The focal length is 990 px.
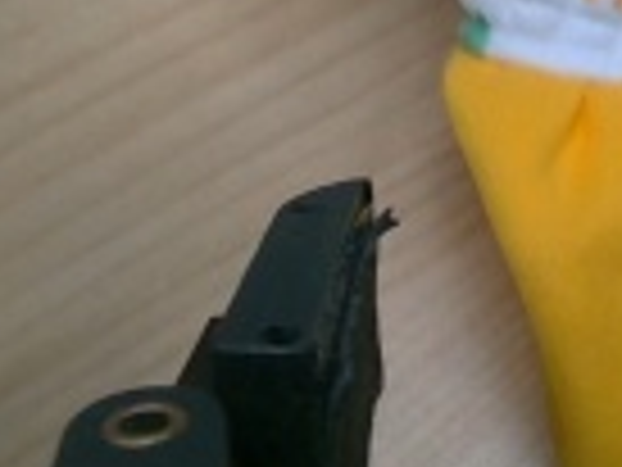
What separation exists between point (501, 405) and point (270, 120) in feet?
0.226

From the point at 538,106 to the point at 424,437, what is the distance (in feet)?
0.177

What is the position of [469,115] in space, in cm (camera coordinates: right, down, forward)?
(2.5, -1.8, 15.2)

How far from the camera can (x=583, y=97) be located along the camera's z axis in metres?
0.152

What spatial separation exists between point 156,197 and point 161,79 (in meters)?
0.027

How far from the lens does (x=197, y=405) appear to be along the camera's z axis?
74mm

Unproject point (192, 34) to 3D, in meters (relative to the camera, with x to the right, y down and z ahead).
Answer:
(-0.022, -0.039, 0.197)

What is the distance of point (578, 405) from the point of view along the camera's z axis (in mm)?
133

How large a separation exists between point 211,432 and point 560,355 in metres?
0.075

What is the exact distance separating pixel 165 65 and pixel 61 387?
2.60 inches

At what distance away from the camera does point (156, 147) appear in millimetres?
184

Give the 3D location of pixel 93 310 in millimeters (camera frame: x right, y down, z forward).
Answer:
(-35, 13, 168)

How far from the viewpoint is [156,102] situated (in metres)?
0.189

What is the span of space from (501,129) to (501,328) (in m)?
0.033

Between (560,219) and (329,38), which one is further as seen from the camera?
(329,38)

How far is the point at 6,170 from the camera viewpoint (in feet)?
0.607

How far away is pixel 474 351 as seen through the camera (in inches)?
6.14

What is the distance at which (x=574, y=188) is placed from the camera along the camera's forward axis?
0.461 ft

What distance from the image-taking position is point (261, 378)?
0.074m
